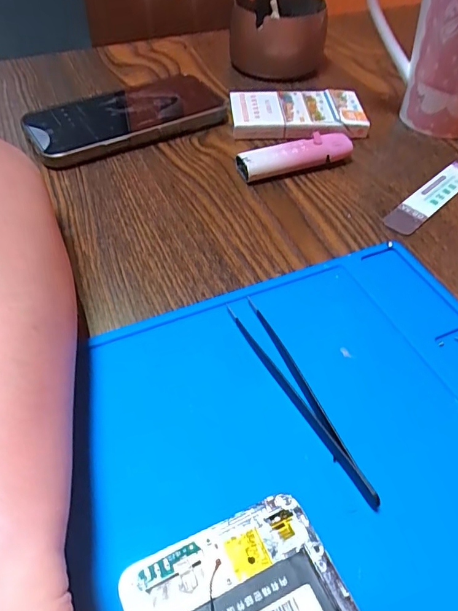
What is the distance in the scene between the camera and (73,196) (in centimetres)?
30.5

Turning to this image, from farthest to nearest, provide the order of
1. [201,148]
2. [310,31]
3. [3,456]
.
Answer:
[310,31] > [201,148] > [3,456]

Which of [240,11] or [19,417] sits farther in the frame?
[240,11]

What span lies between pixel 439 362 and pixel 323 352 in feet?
0.19

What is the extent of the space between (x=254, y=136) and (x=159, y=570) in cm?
30.0

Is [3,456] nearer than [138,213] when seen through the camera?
Yes

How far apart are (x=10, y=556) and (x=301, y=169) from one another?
0.935 feet

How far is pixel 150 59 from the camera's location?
17.87 inches

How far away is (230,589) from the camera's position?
14.9 cm

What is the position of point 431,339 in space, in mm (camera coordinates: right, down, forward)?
(103, 18, 228)

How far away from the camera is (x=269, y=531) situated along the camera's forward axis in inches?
6.40

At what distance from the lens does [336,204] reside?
30.3cm

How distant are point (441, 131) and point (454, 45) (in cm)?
6.4

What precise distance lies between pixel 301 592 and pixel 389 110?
379mm

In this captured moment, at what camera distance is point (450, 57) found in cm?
31.7

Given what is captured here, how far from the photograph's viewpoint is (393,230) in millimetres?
285

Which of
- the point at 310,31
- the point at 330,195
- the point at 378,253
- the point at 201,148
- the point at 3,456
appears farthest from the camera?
the point at 310,31

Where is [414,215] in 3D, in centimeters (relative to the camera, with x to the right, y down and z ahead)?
(12.0, -5.8, 29.4)

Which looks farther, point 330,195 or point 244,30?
point 244,30

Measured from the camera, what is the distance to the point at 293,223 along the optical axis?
28.8 cm

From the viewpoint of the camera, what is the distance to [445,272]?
26.4cm

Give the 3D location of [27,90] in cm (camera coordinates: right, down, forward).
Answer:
(-19.0, -20.3, 42.9)

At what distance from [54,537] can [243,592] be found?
0.07 metres
